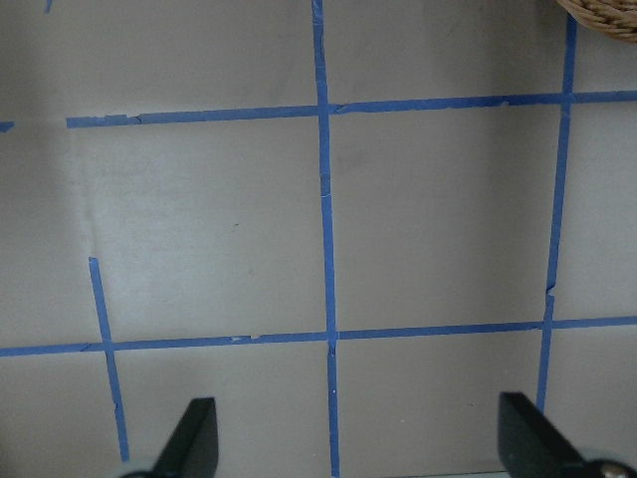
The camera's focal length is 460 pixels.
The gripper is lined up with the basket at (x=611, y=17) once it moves 0.21 metres right and 0.21 metres up.
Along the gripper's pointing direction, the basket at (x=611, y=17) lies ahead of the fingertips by 0.22 metres.
